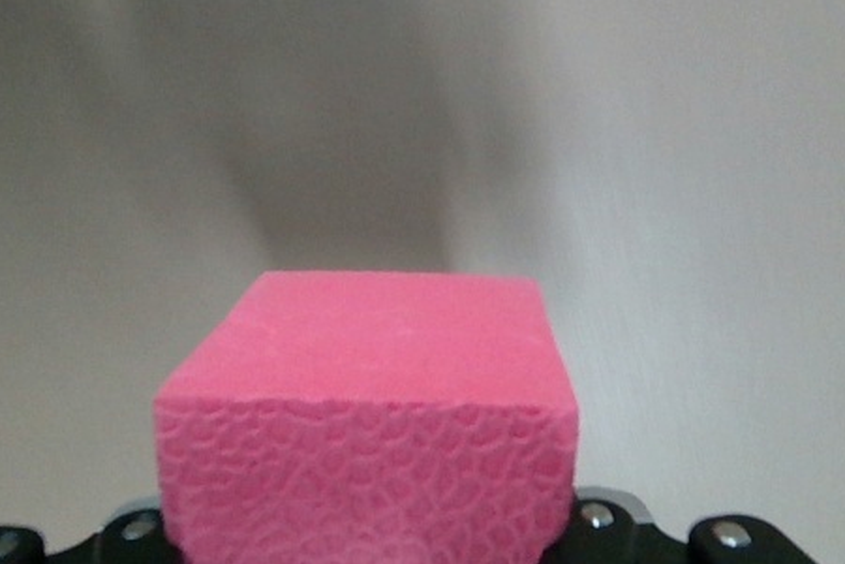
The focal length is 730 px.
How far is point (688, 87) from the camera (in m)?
0.240
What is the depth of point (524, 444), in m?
0.102
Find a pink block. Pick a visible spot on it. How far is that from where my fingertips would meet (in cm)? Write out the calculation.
Where the fingertips would meet: at (392, 444), depth ≈ 16.4 cm
Pink block: at (367, 438), depth ≈ 10.2 cm
Ahead = object depth - fingertip depth = 10.2 - 16.4 = -6.2 cm
Right of the fingertips ≈ 0.1 cm
Down from the fingertips ≈ -2.3 cm
Distance = √(ahead² + right² + down²) = √((-6.2)² + 0.1² + (-2.3)²) = 6.6 cm
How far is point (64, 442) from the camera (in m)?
0.260
